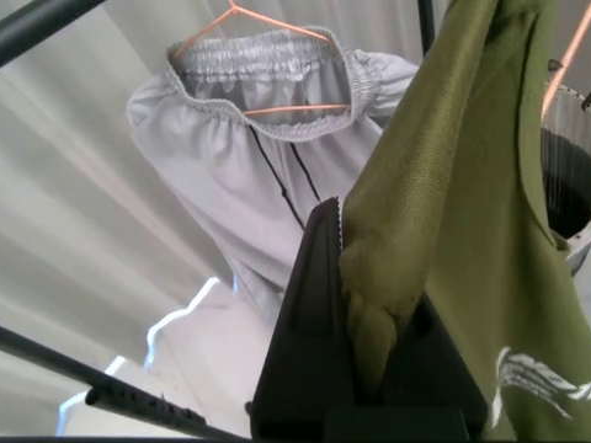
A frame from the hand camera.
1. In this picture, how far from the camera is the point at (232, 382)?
About 131 centimeters from the camera.
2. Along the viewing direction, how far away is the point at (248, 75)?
Approximately 48 centimeters.
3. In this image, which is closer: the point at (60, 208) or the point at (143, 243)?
I'd say the point at (60, 208).
